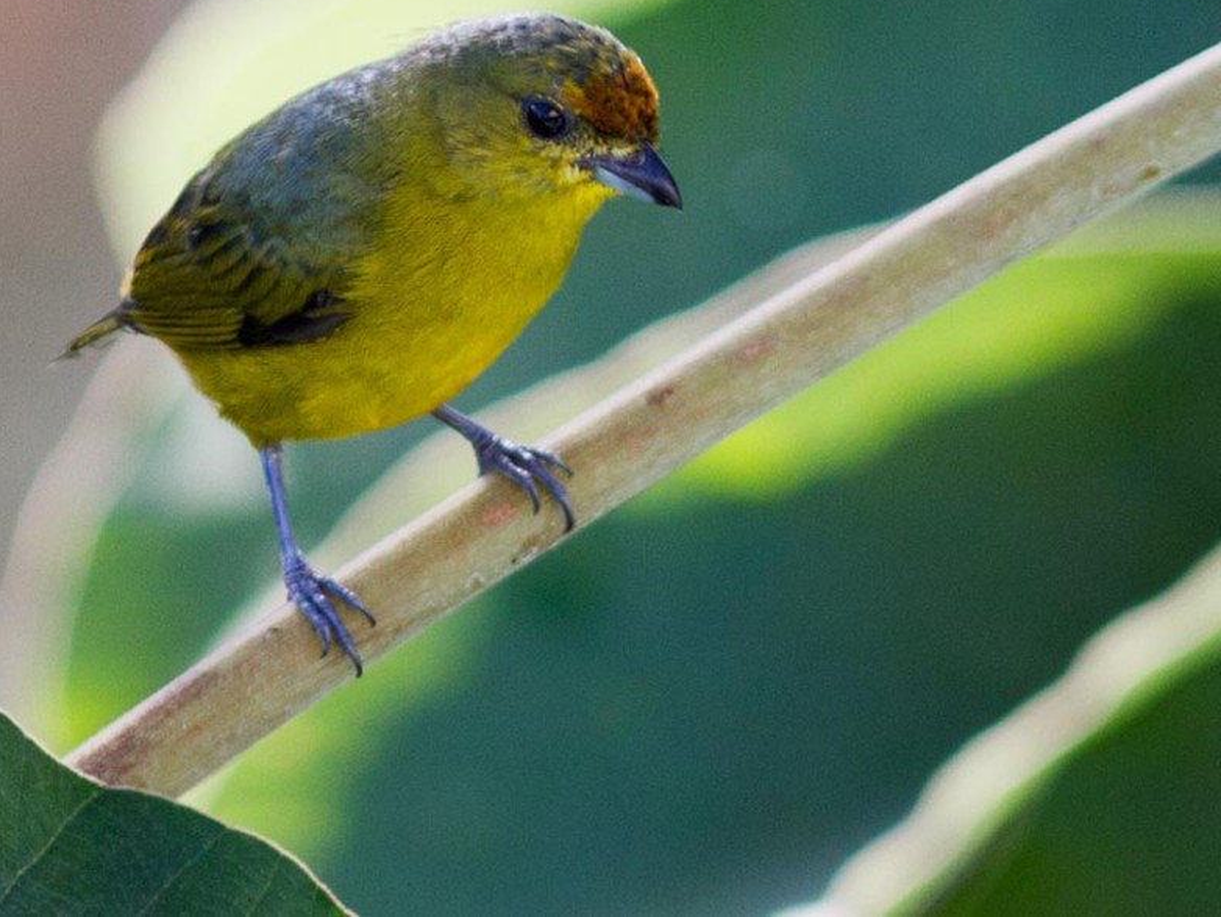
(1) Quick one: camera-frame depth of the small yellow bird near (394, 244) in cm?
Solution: Estimated at 41.6 centimeters.
